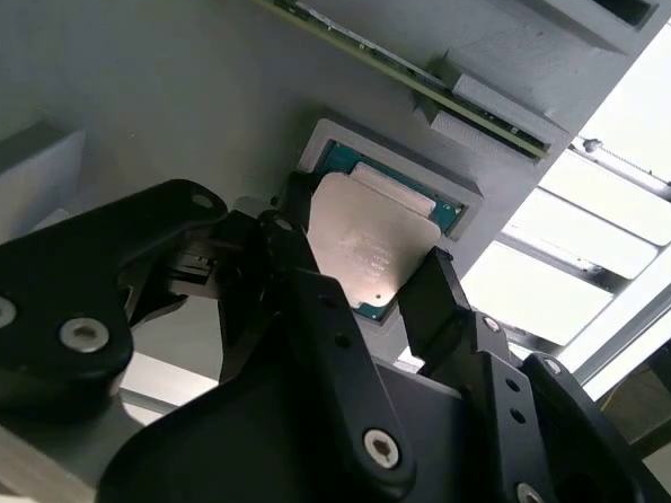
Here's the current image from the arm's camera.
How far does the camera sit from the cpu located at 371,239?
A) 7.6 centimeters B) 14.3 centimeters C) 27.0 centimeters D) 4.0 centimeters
B
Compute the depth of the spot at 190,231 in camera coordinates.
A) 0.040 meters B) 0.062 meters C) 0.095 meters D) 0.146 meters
C
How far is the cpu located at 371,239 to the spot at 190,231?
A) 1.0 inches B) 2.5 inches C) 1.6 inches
B
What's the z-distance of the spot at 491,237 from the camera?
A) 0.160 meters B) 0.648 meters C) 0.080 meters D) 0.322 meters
A
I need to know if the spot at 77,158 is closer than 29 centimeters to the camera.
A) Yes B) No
A
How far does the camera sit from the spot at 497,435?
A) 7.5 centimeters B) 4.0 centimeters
A
